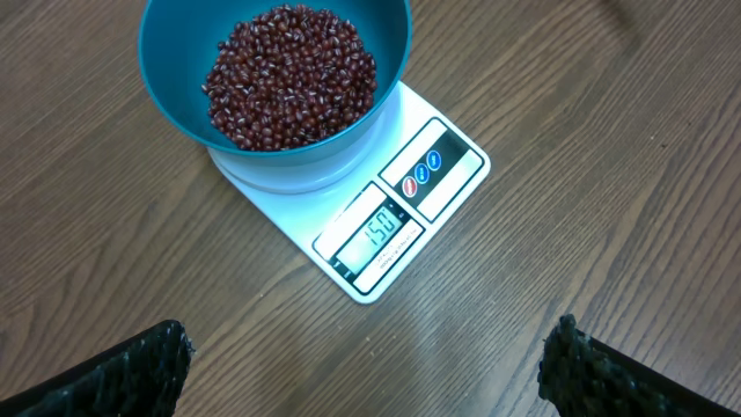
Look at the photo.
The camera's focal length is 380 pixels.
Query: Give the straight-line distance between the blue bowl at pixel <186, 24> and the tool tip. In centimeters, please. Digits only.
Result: 27.3
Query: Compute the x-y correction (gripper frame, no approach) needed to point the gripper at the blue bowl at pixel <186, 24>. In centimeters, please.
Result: left: 13.3, up: 7.4
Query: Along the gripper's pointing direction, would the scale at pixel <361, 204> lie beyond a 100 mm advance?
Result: yes
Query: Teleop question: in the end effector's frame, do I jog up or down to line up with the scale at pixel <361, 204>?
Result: down
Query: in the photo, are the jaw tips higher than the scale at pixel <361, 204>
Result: no
